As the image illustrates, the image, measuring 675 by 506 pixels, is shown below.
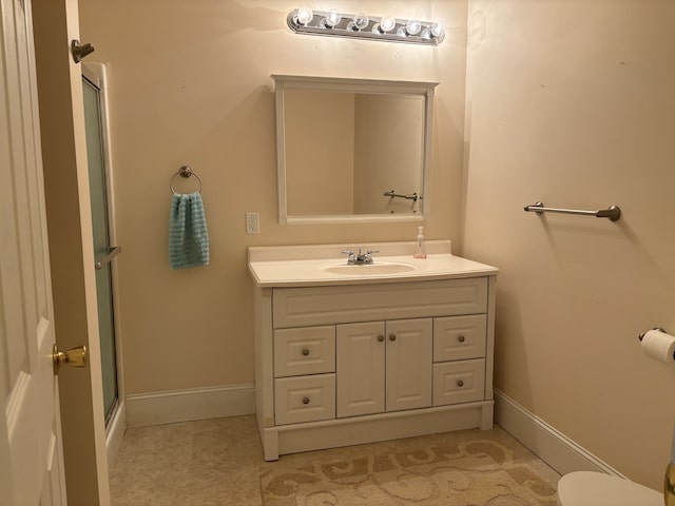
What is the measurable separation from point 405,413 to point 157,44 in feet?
6.71

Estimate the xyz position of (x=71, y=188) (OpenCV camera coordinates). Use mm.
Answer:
(-726, -177, 1450)

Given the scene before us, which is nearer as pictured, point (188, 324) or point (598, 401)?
point (598, 401)

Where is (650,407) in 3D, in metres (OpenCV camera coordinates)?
(1.05, 0.52, 1.78)

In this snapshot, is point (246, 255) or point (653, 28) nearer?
point (653, 28)

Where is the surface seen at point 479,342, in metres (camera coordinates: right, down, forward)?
(0.67, 0.42, 2.51)

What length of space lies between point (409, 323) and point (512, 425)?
28.5 inches

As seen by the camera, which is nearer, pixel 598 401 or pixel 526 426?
pixel 598 401

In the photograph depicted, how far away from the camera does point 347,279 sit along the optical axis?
2266 millimetres

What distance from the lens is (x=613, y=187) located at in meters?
1.89

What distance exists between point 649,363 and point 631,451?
0.34m

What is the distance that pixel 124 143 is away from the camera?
2.46 metres

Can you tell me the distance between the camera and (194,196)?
2.50 meters

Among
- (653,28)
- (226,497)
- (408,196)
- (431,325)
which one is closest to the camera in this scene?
(653,28)

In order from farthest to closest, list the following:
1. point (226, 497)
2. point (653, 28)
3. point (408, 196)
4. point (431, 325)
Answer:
point (408, 196) > point (431, 325) > point (226, 497) > point (653, 28)

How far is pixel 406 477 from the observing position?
2188 millimetres

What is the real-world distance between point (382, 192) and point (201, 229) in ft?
3.12

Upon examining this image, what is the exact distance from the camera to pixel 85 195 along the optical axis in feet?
5.11

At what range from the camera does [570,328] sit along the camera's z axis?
7.04ft

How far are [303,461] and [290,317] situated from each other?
0.63m

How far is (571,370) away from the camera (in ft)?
7.05

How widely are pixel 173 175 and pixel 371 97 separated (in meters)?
1.06

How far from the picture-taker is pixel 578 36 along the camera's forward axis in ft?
6.66
